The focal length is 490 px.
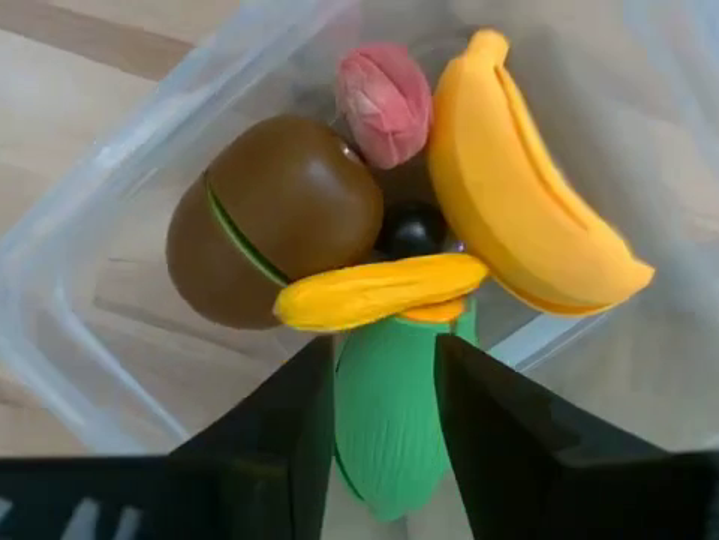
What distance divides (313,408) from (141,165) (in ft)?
0.444

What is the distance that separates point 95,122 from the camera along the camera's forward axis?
6.60 inches

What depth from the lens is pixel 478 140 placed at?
0.135 meters

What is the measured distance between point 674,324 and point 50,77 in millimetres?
245

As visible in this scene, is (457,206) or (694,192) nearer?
(457,206)

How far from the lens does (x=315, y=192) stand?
0.127 metres

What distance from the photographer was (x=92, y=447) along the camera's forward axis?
212mm

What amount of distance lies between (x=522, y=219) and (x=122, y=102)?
0.138 meters

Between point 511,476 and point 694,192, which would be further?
point 694,192

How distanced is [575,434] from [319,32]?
0.465 feet

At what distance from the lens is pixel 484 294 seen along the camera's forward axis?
0.597 ft

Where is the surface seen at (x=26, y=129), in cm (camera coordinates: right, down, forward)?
(-11.8, -5.0, 16.8)

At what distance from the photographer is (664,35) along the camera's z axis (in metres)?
0.160

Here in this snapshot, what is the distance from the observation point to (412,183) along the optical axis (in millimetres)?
157

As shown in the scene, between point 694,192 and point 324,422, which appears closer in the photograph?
point 324,422

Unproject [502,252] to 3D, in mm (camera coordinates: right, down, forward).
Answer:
(41, -5, 143)

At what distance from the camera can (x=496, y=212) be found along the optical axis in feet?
0.455

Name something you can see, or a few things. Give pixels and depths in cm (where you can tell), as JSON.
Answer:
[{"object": "clear square plastic container", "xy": [53, 321]}, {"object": "brown kiwi-like ball", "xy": [268, 218], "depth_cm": 12.5}, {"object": "green oval toy", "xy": [388, 413], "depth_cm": 14.5}, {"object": "dark round berry", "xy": [414, 230], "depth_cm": 14.9}]
